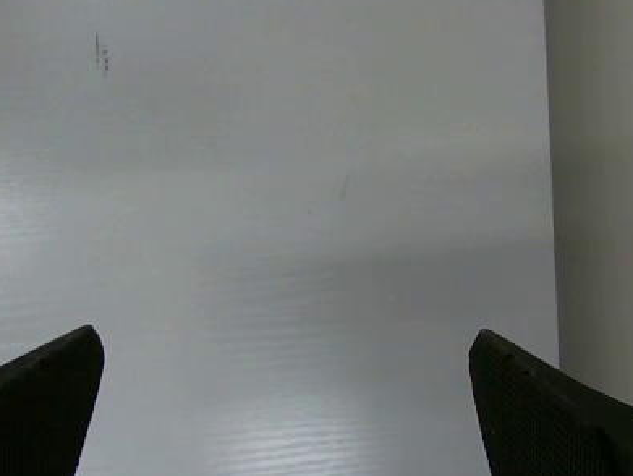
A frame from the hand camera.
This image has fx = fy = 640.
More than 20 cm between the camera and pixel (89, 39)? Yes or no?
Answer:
yes
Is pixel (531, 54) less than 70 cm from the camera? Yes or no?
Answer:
yes
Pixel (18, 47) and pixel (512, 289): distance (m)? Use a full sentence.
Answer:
The vector from pixel (18, 47) to pixel (512, 289) has a length of 0.276 m.
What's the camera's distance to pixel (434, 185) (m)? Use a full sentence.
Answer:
The z-distance from the camera to pixel (434, 185) is 0.338 m.
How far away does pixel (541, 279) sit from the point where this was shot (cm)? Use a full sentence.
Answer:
The camera sees pixel (541, 279) at a depth of 35.6 cm.
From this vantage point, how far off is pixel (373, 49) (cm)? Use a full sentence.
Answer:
Relative to the camera, pixel (373, 49) sits at a depth of 32.7 cm.
